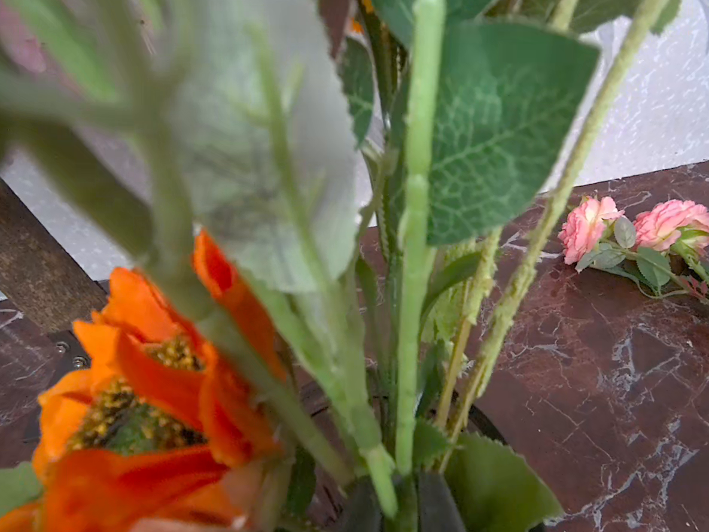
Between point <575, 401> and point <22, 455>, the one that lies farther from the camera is point <22, 455>.
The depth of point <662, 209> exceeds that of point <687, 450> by 8.6 cm.
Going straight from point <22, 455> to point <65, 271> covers 17.4 cm.
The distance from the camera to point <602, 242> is 38.3 cm.
